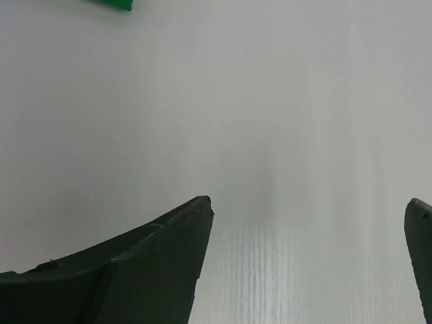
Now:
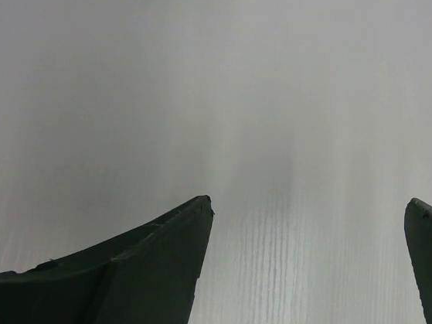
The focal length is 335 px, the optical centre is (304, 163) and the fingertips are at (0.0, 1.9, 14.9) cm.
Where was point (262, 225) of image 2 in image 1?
[240, 236]
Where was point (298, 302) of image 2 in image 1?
[279, 308]
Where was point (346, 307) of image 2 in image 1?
[326, 311]
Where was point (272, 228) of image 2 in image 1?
[249, 238]
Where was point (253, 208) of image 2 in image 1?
[231, 220]
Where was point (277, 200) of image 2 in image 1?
[253, 212]
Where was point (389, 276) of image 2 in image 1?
[367, 280]
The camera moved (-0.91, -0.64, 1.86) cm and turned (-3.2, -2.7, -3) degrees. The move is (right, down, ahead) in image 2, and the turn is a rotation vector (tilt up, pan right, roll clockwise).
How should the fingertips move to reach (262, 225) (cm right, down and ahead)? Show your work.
Match in image 1: (240, 236)
Lens distortion: small
Without the rotation = (240, 236) rotated by (3.2, 2.7, 3) degrees = (254, 213)
Disparity in y = 213 - 225 = -12 px
Pixels from centre = 213 - 163 = 50 px
Depth = (focal length * move down - pixels from centre * move ahead) / disparity = (335 * (-0.64) - 50 * 1.86) / (-12) = (-214.4 - 93) / (-12) = -307.4 / (-12) = 25.6 cm
Right of the camera = (x - centre x) * depth / focal length = (262 - 304) * 25.6 / 335 = -3.2 cm
Down from the camera = (y - centre y) * depth / focal length = (225 - 163) * 25.6 / 335 = 4.7 cm
Offset = (right, down, depth) - fingertips = (-3.2, 4.7, 25.6) - (0.0, 1.9, 14.9) = (-3.2, 2.8, 10.7) cm
Would closing now pinch that exact spot? no
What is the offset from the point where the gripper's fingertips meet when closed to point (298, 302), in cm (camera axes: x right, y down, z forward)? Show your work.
Match in image 1: (279, 308)
Lens distortion: small
Without the rotation = (279, 308) rotated by (3.2, 2.7, 3) degrees = (288, 285)
Disparity in y = 285 - 302 = -17 px
Pixels from centre = 285 - 163 = 122 px
Depth = (focal length * move down - pixels from centre * move ahead) / disparity = (335 * (-0.64) - 122 * 1.86) / (-17) = (-214.4 - 226.92) / (-17) = -441.32 / (-17) = 26.0 cm
Right of the camera = (x - centre x) * depth / focal length = (298 - 304) * 26.0 / 335 = -0.5 cm
Down from the camera = (y - centre y) * depth / focal length = (302 - 163) * 26.0 / 335 = 10.8 cm
Offset = (right, down, depth) - fingertips = (-0.5, 10.8, 26.0) - (0.0, 1.9, 14.9) = (-0.5, 8.9, 11.1) cm
Would closing now pinch that exact spot? no
